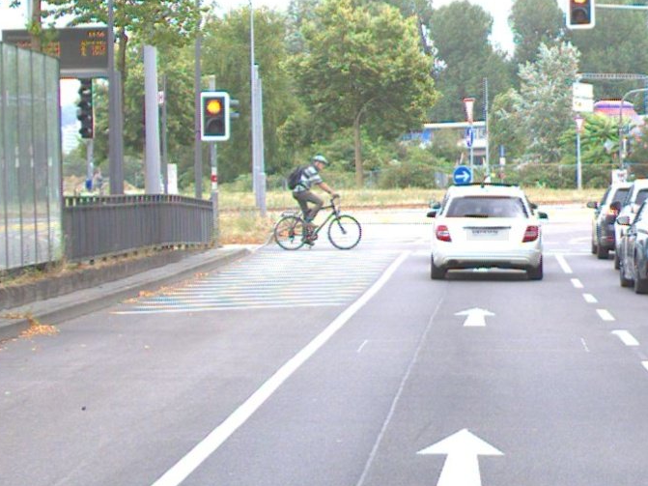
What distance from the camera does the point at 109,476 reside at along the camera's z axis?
1737 centimetres

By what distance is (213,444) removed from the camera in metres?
19.5

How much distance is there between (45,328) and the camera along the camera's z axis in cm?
3303

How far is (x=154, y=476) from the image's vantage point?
17325 mm

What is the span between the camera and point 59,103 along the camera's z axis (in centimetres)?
3966

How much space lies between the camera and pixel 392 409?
73.2 feet

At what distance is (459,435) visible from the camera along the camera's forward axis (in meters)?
20.2
